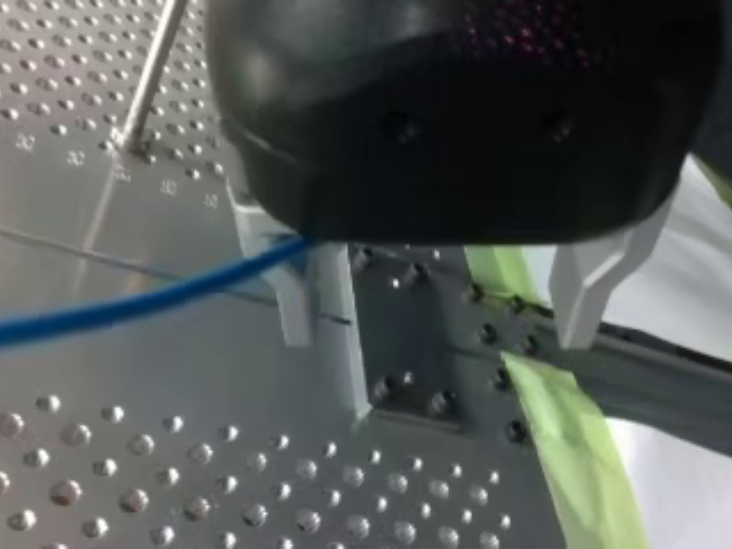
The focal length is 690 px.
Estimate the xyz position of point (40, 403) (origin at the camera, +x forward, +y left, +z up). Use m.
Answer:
(0.227, 0.105, -0.042)

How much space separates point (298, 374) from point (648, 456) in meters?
0.20

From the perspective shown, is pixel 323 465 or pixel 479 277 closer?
pixel 323 465

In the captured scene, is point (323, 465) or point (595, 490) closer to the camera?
point (323, 465)

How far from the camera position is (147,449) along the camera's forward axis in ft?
0.76

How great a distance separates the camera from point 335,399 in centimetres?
28.7

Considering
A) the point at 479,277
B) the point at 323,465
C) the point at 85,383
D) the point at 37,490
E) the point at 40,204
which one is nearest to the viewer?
the point at 37,490

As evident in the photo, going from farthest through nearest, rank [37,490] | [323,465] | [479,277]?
1. [479,277]
2. [323,465]
3. [37,490]

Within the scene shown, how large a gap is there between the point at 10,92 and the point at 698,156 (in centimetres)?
75.7

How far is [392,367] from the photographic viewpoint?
30.9cm

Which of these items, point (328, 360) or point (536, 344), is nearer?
point (328, 360)

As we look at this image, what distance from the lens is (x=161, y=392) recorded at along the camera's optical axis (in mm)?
250

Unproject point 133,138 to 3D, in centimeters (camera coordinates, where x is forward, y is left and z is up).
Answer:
(32.8, 10.7, 6.3)

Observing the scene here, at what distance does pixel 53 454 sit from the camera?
21.6 centimetres

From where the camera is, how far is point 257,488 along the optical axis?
0.792 ft

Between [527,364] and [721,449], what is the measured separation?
158 millimetres

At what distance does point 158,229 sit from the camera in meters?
0.30

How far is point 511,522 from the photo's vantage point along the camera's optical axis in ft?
0.94

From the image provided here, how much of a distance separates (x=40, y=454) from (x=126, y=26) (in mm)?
268

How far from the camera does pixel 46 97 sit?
0.33 meters

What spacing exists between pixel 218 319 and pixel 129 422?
0.06 meters

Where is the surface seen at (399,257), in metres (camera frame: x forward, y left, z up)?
(0.374, -0.018, 0.009)

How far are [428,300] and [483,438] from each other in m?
0.08
